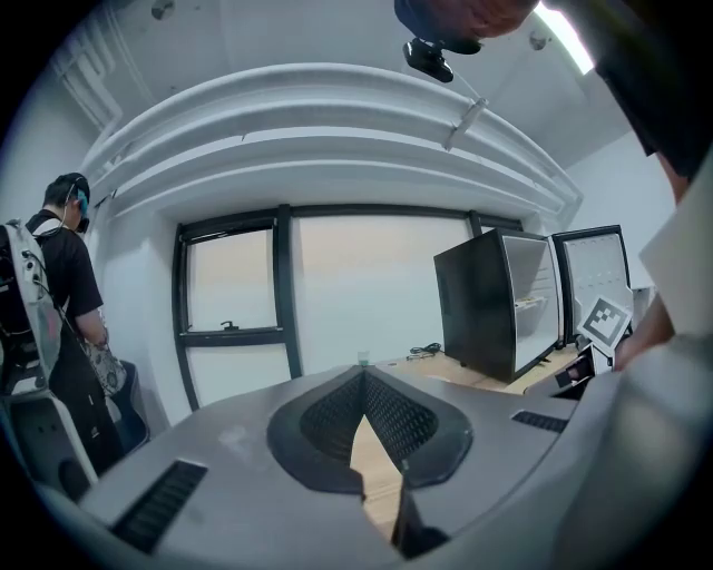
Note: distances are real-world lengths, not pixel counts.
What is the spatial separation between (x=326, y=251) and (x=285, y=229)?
31.5cm

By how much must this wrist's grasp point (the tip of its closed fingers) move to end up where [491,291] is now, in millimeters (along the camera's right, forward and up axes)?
(397, 329, 32)

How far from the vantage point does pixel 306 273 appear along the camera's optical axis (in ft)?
3.668

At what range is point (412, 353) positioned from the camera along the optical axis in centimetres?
83.5

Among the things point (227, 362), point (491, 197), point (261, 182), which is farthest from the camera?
point (491, 197)

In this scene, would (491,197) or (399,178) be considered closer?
(399,178)

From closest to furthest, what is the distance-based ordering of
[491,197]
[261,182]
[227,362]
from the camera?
[261,182] → [227,362] → [491,197]

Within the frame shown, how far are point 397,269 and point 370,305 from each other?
1.088 feet

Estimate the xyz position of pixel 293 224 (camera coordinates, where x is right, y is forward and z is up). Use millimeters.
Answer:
(-479, 1140, 435)

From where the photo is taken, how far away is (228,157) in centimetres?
71.7

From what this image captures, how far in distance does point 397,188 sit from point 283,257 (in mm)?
891

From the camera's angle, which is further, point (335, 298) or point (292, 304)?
point (335, 298)

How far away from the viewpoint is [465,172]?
1.093 metres

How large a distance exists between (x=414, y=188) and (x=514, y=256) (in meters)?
0.778

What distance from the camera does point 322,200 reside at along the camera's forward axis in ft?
3.625

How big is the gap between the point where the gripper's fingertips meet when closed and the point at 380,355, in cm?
112.1

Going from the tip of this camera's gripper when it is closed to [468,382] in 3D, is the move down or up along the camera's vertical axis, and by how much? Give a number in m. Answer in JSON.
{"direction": "down", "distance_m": 0.275}

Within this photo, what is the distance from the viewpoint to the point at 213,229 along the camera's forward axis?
96.5cm

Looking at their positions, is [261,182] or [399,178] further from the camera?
[399,178]

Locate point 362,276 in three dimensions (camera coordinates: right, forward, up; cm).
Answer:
(2.1, 117.5, 5.2)

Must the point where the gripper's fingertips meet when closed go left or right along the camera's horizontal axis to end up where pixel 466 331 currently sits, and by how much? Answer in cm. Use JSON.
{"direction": "right", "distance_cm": 38.9}

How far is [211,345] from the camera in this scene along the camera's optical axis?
2.914ft

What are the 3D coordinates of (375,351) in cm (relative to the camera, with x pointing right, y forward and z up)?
(11.5, 112.5, -47.1)

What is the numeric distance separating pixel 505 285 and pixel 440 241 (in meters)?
1.044

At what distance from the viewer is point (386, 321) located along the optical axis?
1.161m

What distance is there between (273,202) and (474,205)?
166.3 centimetres

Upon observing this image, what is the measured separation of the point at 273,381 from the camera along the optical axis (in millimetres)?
957
